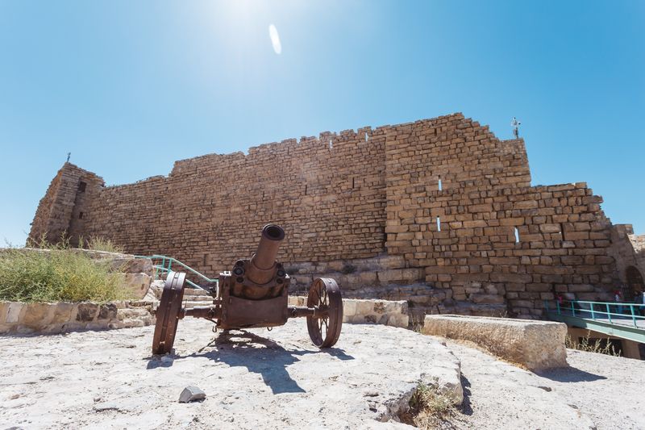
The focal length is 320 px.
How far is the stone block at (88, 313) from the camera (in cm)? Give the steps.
Endpoints: (77, 312), (97, 312)
Actual size ~ 25.4 cm
Apparent size = 97 - 77 = 20 px
Depth = focal length * actual size / apparent size = 320 * 25.4 / 20 = 406.4 cm
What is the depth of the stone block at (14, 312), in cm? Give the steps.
Endpoints: (17, 302), (12, 323)
Actual size ~ 24.7 cm
Apparent size = sqrt((17 - 12)**2 + (323 - 302)**2) = 22 px
Depth = focal length * actual size / apparent size = 320 * 24.7 / 22 = 359.3 cm
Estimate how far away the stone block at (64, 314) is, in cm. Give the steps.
Endpoints: (53, 313), (76, 313)
Actual size ~ 28.2 cm
Apparent size = 76 - 53 = 23 px
Depth = focal length * actual size / apparent size = 320 * 28.2 / 23 = 392.3 cm
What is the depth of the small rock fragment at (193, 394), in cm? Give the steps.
Endpoints: (178, 399), (205, 395)
Actual size ~ 15.9 cm
Apparent size = sqrt((205 - 178)**2 + (399 - 395)**2) = 27 px
Depth = focal length * actual size / apparent size = 320 * 15.9 / 27 = 188.4 cm
